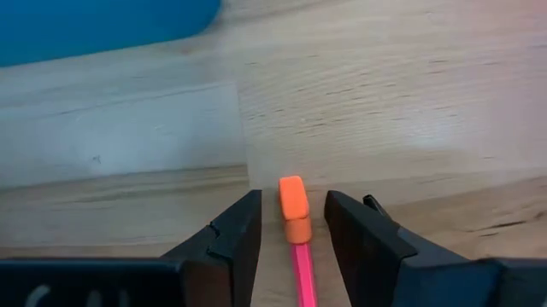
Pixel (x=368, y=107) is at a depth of 9.8 cm.
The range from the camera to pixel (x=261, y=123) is 10.4 cm.
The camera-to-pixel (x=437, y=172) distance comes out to 10.0 cm.
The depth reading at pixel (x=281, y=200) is 10.4 cm.
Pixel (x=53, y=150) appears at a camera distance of 11.6 cm.
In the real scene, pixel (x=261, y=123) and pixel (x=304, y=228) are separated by 4.3 cm, point to point.
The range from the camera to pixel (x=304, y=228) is 10.3 cm.
